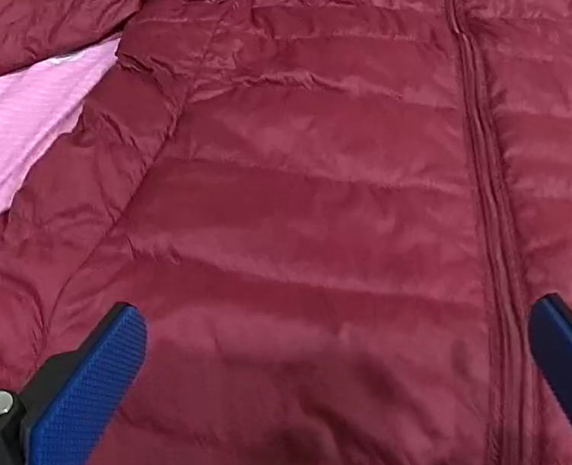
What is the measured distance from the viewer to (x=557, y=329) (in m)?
0.092

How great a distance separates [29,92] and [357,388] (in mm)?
267

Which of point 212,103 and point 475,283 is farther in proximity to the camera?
point 212,103

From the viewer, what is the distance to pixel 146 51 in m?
0.254

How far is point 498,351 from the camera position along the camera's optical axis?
0.488 feet

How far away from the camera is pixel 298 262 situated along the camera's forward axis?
6.82 inches

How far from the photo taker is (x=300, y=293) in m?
0.166

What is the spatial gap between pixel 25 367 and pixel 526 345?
181mm

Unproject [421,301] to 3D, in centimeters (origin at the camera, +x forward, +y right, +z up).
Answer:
(16.2, 4.7, -2.5)

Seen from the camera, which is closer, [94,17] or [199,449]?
[199,449]

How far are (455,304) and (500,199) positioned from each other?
6.0 centimetres

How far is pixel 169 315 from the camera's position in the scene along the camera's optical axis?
16.1 centimetres

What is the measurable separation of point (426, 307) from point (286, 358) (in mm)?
52

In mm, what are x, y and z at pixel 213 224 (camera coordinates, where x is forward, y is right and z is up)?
(185, -29, 3)

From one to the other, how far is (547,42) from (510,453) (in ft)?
0.805

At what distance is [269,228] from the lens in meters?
0.183

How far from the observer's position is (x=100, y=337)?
98 millimetres

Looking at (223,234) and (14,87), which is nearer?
(223,234)

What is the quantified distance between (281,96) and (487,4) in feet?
0.543

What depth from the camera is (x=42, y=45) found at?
281 millimetres

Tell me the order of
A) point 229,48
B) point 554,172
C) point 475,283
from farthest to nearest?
point 229,48 → point 554,172 → point 475,283

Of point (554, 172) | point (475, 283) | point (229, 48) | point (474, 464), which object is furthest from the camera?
point (229, 48)

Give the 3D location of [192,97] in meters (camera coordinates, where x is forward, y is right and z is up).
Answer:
(0.232, -0.049, 0.068)
